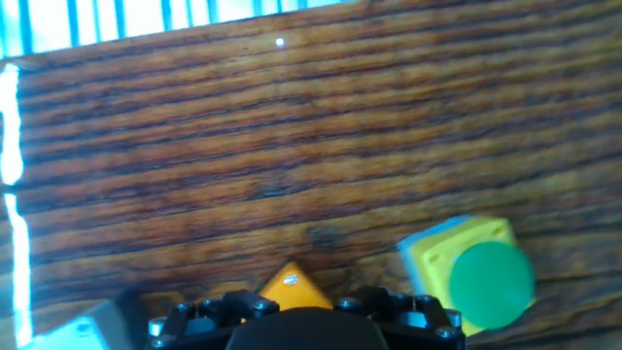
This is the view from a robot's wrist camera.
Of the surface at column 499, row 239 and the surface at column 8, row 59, the surface at column 8, row 59 is lower.
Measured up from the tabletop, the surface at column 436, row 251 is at 7.4 centimetres.
